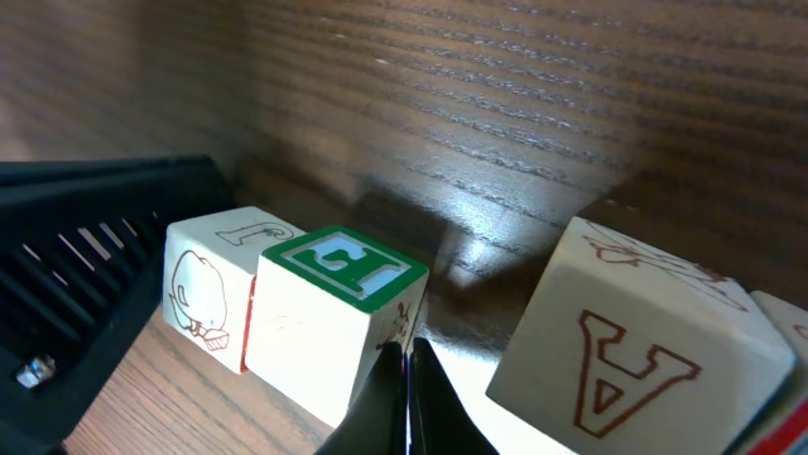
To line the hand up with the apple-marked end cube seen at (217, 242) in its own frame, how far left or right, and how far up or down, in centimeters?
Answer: left: 4.7 centimeters, up: 2.4 centimeters
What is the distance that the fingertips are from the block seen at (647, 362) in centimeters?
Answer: approximately 5.4 centimeters
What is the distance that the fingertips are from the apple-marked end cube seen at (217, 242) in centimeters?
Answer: approximately 5.6 centimeters
